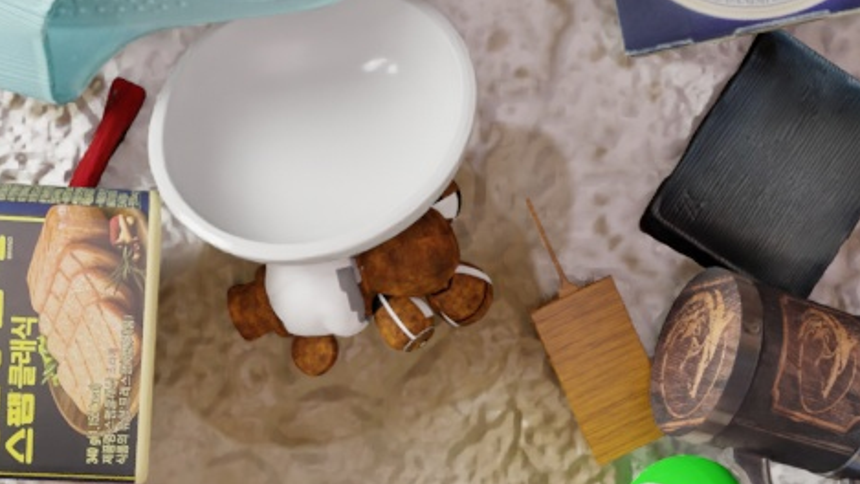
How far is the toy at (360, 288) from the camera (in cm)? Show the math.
Opposite edges: (238, 333), (459, 241)
Actual size across the view ≈ 11.1 cm
Size in pixels = √((459 − 238)² + (333 − 241)²) = 239 px
Focal length ≈ 1680 px
Depth = focal length × actual size ÷ size in pixels = 1680 × 11.1 ÷ 239 = 78.0 cm
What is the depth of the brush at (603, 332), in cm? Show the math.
Opposite edges: (529, 199), (637, 448)
Actual size across the view ≈ 13.0 cm
Size in pixels = √((637 − 529)² + (448 − 199)²) = 271 px
Depth = focal length × actual size ÷ size in pixels = 1680 × 13.0 ÷ 271 = 80.6 cm
